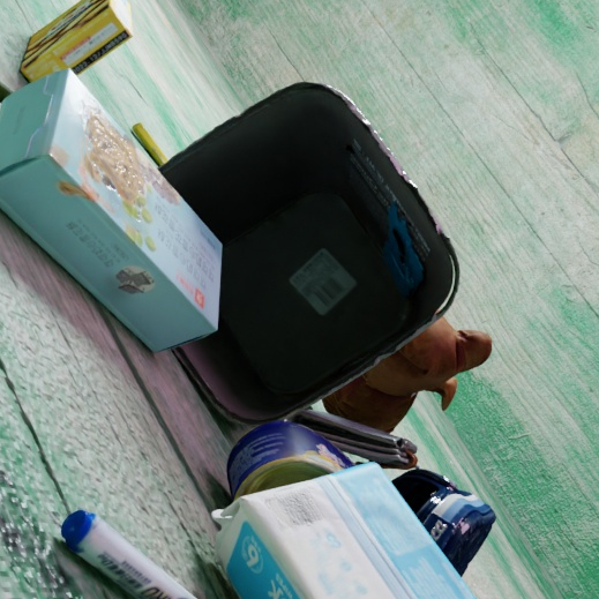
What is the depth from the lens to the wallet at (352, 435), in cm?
93.5
